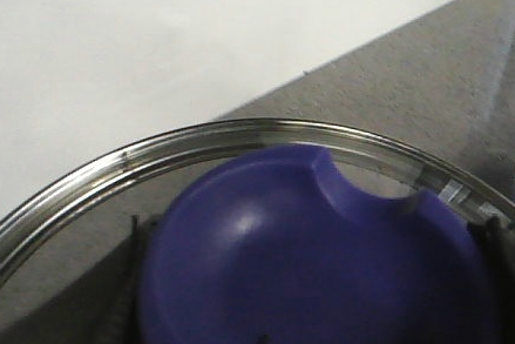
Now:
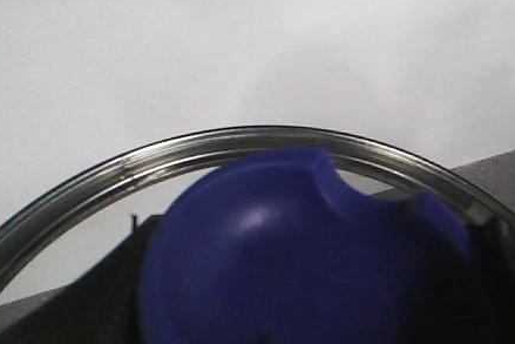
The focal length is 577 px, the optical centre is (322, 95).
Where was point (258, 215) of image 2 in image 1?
moved
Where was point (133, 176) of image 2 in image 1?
moved
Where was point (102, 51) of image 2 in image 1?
out of view
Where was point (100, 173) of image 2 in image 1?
moved
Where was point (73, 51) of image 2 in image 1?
out of view
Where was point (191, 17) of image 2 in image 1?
out of view
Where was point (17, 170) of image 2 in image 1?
out of view
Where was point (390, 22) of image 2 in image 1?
out of view
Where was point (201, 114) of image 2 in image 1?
out of view
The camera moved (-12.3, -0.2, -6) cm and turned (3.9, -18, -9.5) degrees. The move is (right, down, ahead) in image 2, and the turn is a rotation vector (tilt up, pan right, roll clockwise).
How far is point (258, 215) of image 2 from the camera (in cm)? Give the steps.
In image 1: it moved, so can't triangulate
Estimated depth ~ 10.2 cm
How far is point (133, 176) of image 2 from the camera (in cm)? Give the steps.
In image 1: it moved, so can't triangulate
Estimated depth ~ 16.9 cm
